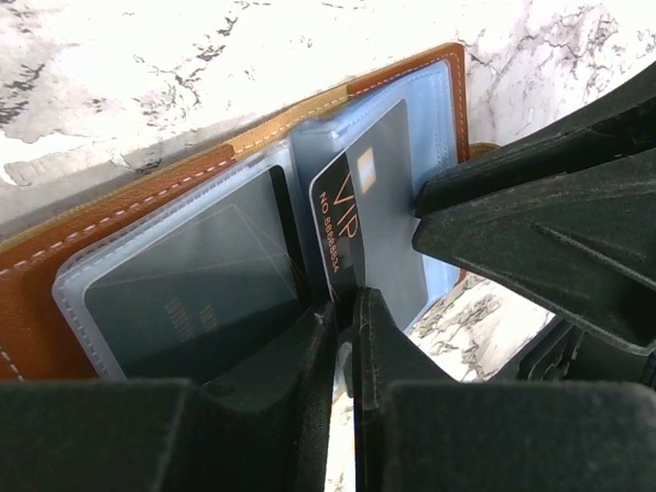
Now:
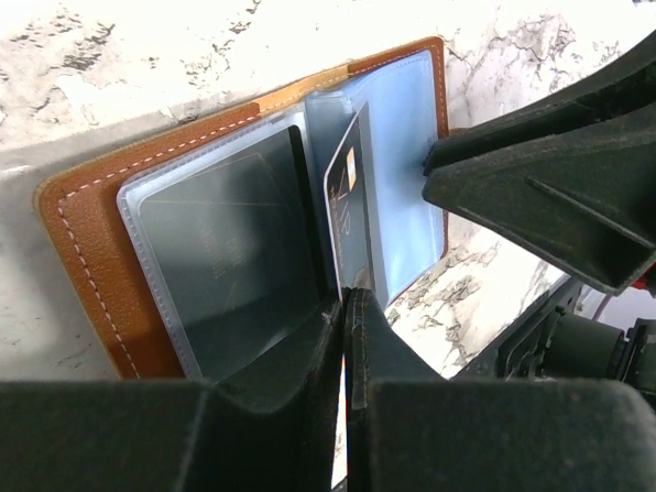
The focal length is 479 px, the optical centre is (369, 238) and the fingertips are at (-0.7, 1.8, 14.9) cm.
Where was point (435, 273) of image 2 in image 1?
[450, 297]
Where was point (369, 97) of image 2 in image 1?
[372, 122]
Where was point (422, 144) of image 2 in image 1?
[436, 167]
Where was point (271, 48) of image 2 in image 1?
[252, 74]
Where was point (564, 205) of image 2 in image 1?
[579, 253]
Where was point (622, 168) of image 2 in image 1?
[649, 211]
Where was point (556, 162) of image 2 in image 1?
[569, 206]
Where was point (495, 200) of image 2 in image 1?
[498, 249]
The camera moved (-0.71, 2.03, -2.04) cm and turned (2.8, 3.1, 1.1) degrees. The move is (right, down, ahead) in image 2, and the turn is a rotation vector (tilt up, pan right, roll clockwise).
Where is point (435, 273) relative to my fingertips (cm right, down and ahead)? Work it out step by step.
Match in image 1: (450, 297)
Lens distortion: small
With the camera's turn undone = (450, 297) rotated by (-2.8, -3.1, -1.1) degrees = (425, 319)
Parallax in y = 319 − 273 = 46 px
Pixels from centre = 319 − 238 = 81 px
Depth = (focal length × move down − pixels from centre × move ahead) ÷ parallax = (479 × 2.03 − 81 × (-2.04)) ÷ 46 = (972.37 − (-165.24)) ÷ 46 = 1137.61 ÷ 46 = 24.7 cm
Right of the camera = (x − centre x) × depth ÷ focal length = (435 − 369) × 24.7 ÷ 479 = 3.4 cm
Down from the camera = (y − centre y) × depth ÷ focal length = (273 − 238) × 24.7 ÷ 479 = 1.8 cm
From the fingertips = (right, down, depth) − fingertips = (3.4, 1.8, 24.7) − (-0.7, 1.8, 14.9) = (4.1, 0.0, 9.8) cm
If I closed now, would that point be between the fingertips? no
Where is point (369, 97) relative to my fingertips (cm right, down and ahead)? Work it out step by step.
Match in image 1: (372, 122)
Lens distortion: small
With the camera's turn undone = (372, 122) rotated by (-2.8, -3.1, -1.1) degrees = (344, 147)
Parallax in y = 147 − 97 = 50 px
Pixels from centre = 147 − 238 = -91 px
Depth = (focal length × move down − pixels from centre × move ahead) ÷ parallax = (479 × 2.03 − (-91) × (-2.04)) ÷ 50 = (972.37 − 185.64) ÷ 50 = 786.73 ÷ 50 = 15.7 cm
Right of the camera = (x − centre x) × depth ÷ focal length = (369 − 369) × 15.7 ÷ 479 = 0.0 cm
Down from the camera = (y − centre y) × depth ÷ focal length = (97 − 238) × 15.7 ÷ 479 = -4.6 cm
From the fingertips = (right, down, depth) − fingertips = (0.0, -4.6, 15.7) − (-0.7, 1.8, 14.9) = (0.7, -6.4, 0.8) cm
If I closed now, would that point be between the fingertips? no
